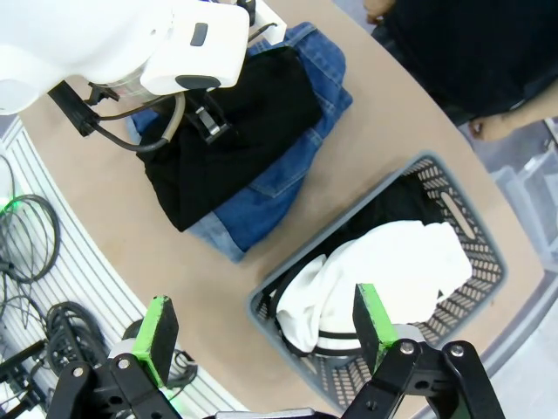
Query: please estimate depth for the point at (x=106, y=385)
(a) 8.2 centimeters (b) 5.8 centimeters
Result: (a) 8.2 centimeters
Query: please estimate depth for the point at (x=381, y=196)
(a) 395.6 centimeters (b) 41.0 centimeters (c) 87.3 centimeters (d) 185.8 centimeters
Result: (b) 41.0 centimeters
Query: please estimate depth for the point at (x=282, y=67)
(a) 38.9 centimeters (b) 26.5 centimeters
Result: (a) 38.9 centimeters
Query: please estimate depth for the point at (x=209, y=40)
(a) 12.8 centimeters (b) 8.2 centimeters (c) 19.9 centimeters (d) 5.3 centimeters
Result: (c) 19.9 centimeters
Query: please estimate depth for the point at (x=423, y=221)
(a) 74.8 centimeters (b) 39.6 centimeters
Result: (b) 39.6 centimeters
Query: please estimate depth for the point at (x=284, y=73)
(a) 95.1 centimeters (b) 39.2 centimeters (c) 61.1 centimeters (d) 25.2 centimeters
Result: (b) 39.2 centimeters
